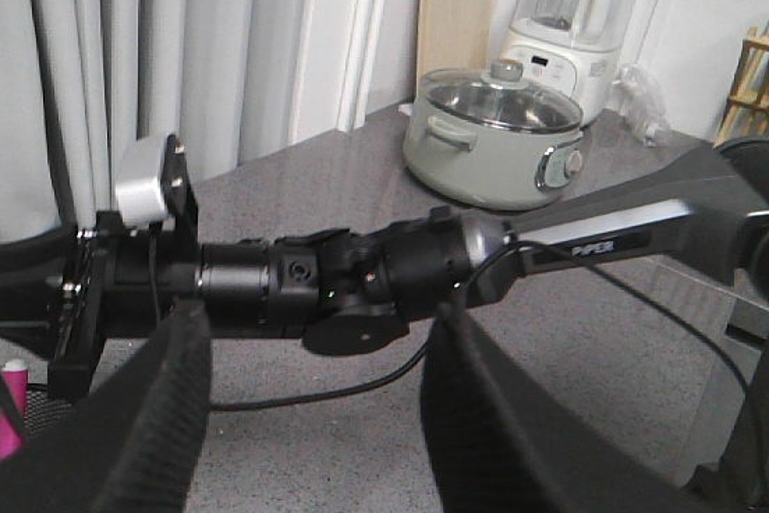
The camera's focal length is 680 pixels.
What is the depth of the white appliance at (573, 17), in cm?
125.1
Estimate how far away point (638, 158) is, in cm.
123.7
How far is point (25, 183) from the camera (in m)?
0.747
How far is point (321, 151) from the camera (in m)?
1.082
